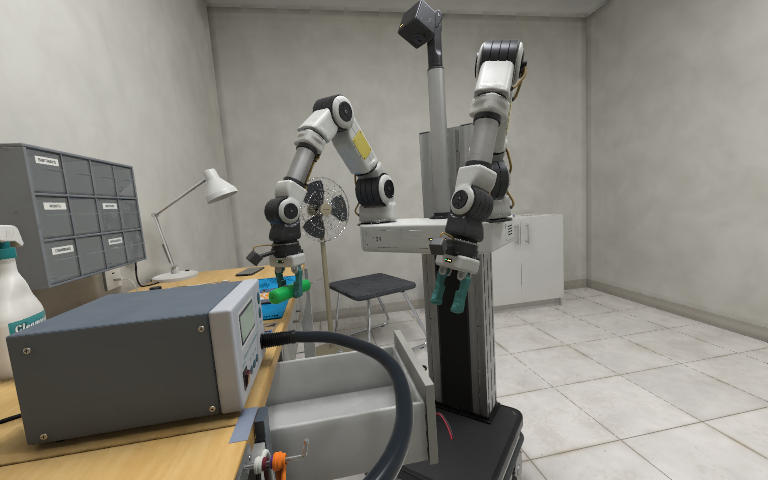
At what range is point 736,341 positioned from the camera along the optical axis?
2.075 m

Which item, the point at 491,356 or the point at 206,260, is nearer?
the point at 491,356

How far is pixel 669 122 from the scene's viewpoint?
249.0cm

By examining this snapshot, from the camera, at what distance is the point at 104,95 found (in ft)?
3.976

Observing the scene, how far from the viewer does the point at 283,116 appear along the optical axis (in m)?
2.754

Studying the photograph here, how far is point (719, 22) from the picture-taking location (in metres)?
2.135

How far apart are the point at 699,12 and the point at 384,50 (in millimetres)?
2195

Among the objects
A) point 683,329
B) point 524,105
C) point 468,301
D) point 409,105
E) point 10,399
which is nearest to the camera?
point 10,399

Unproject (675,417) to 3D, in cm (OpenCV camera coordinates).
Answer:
(125.9, 76.7, 144.5)

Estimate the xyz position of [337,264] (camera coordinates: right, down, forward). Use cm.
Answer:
(-41.1, 21.6, 295.5)

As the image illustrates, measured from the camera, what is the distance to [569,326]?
2.480m

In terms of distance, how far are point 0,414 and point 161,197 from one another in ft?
4.226

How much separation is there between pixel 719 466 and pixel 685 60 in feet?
8.343

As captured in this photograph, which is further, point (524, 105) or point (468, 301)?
point (524, 105)

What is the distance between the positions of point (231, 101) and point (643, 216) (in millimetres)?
3482

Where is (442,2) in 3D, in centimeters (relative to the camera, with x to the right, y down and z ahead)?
(48.0, -194.8, 274.3)

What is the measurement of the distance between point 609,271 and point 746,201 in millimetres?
1196

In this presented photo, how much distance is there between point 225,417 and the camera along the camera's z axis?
431 mm

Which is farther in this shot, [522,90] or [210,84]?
[522,90]

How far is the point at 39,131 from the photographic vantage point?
0.912 metres

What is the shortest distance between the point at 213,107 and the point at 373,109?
1.253m

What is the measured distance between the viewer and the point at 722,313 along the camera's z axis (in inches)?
89.07

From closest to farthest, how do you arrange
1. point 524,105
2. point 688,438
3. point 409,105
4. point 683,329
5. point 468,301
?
point 468,301 < point 688,438 < point 683,329 < point 409,105 < point 524,105
